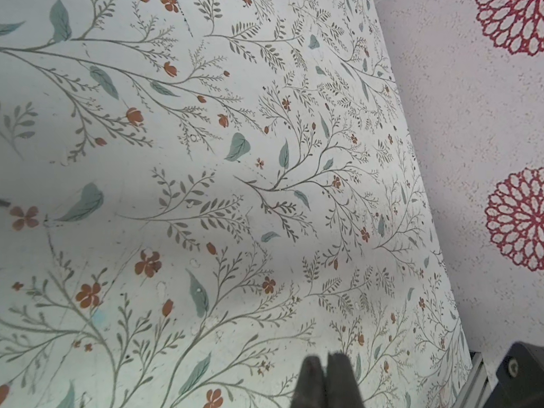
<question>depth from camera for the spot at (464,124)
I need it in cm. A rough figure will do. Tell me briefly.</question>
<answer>I'd estimate 63 centimeters.</answer>
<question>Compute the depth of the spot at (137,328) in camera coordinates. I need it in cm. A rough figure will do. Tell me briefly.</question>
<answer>Depth: 23 centimeters.</answer>
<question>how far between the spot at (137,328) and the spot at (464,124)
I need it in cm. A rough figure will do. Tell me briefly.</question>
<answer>Around 64 centimeters, point to point.</answer>
